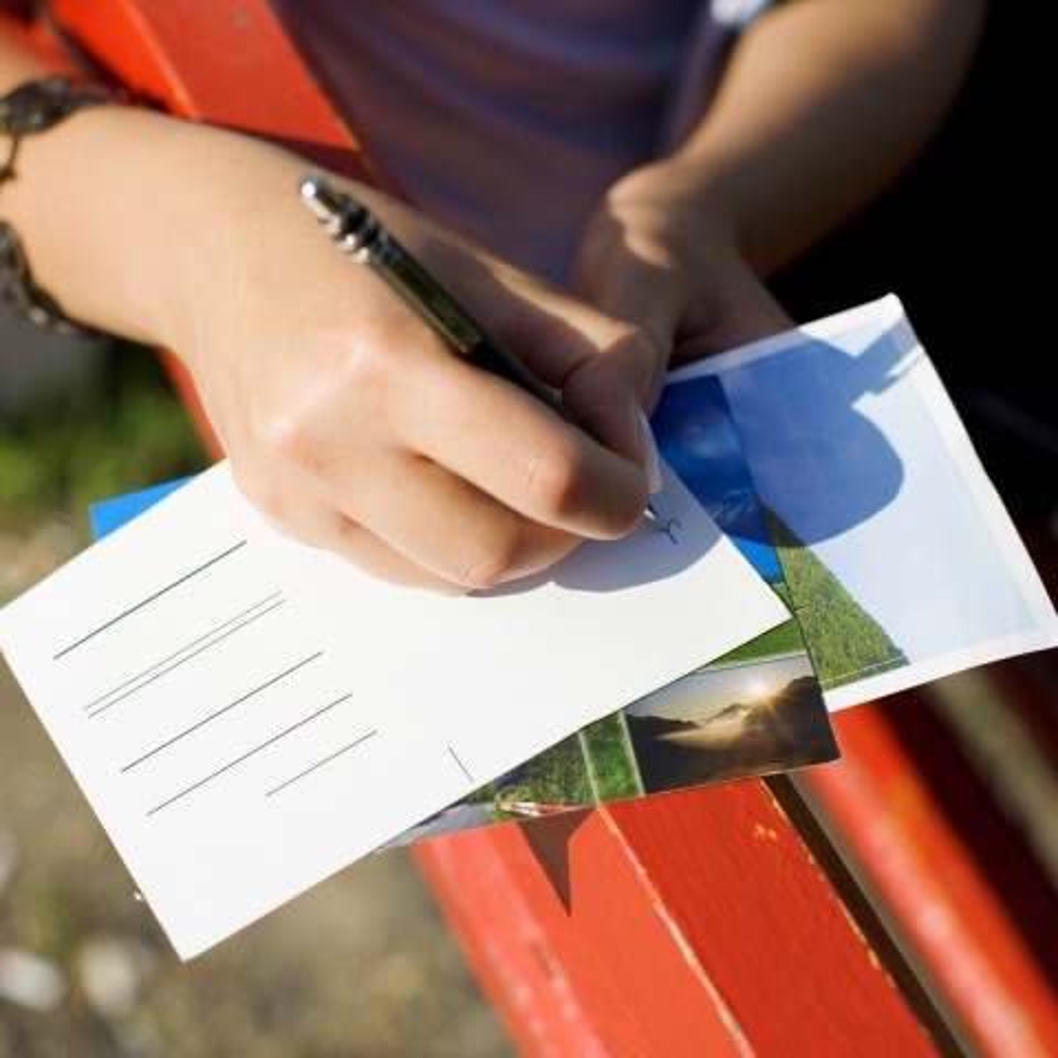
I wonder if the spot at (856, 347) is further away from the camera than the ballpoint pen near (424, 294).
Yes.
How far do you reckon the spot at (5, 73) is from the ballpoint pen near (424, 294)? Report lengths in centimeters. Number only.
20.0
How far is the spot at (856, 347) located from the spot at (228, 525)? Report lengths in centimeters. Number only.
17.3
